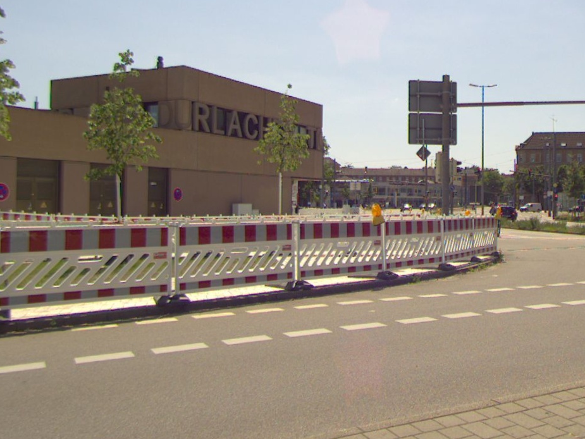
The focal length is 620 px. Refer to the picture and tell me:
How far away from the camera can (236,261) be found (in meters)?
15.5

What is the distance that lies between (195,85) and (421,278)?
21384mm

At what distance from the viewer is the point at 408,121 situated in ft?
76.3

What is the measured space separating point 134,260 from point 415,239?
765 cm

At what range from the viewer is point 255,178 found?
34.9m

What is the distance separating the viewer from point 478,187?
55.3 m

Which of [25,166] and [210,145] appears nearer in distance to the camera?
[25,166]

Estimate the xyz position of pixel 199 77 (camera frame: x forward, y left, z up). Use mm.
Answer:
(30869, 4407, 6634)

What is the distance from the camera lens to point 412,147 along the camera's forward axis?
23.2 metres

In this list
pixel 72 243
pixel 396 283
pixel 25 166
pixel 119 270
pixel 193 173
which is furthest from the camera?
pixel 193 173

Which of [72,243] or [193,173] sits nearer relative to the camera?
[72,243]

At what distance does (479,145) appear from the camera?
181 feet

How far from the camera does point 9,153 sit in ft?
75.6

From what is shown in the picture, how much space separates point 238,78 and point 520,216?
72.7 ft

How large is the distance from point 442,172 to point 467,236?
27.6ft

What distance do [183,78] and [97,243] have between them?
2235 centimetres

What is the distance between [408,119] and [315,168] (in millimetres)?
17168

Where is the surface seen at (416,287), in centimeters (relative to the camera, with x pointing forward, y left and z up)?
(1036, -209, -110)

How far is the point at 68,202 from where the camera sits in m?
21.5

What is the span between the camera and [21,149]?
23355 millimetres

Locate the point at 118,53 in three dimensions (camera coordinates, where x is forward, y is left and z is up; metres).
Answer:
(17.83, 4.73, 4.42)

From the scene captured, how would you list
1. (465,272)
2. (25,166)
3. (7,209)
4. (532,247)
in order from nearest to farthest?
(465,272)
(532,247)
(7,209)
(25,166)

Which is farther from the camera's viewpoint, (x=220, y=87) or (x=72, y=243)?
(x=220, y=87)
